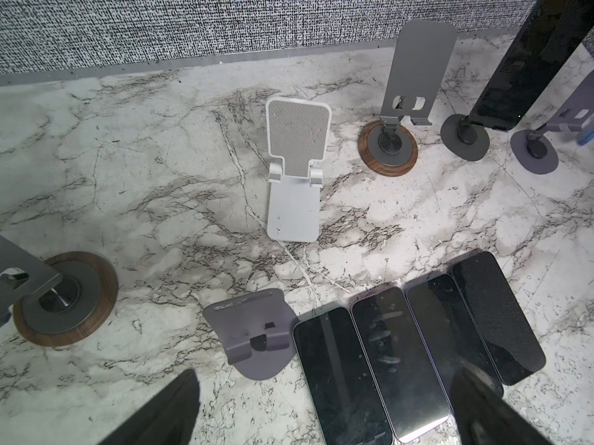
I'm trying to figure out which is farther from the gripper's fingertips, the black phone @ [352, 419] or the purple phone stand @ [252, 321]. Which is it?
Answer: the black phone
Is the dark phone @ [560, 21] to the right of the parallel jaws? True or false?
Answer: true
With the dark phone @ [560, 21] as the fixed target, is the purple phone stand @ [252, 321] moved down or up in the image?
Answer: up
